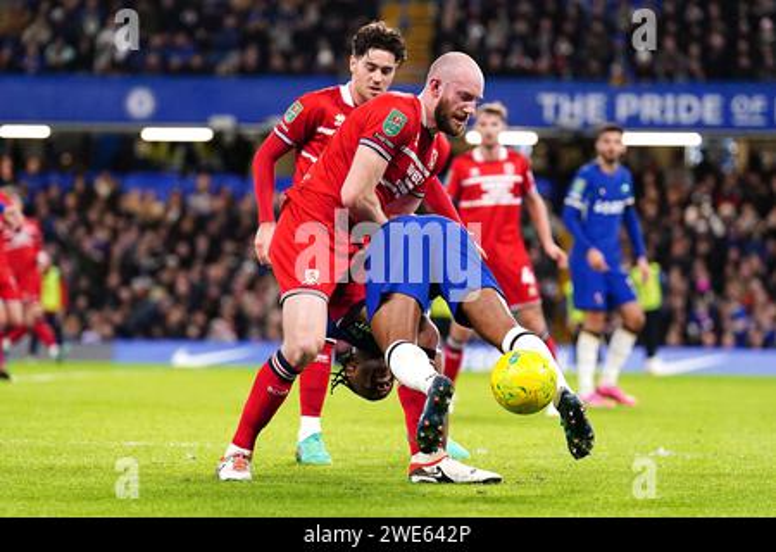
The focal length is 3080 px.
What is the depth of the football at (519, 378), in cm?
1393.0
